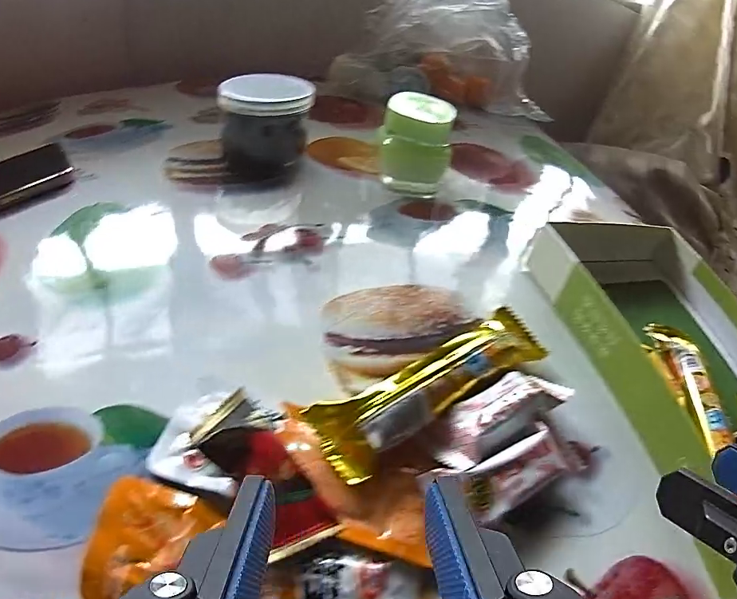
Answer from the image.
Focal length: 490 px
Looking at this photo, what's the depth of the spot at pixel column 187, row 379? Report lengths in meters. Maybe 0.206 meters.
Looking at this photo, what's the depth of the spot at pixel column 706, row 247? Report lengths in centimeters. Looks like 61.9 centimeters.
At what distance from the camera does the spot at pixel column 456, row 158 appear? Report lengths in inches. Maybe 16.8 inches.
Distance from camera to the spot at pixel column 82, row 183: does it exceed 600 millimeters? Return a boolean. False
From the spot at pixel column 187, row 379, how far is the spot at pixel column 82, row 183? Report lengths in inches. About 8.3 inches.
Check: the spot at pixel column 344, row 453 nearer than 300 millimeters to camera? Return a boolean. True
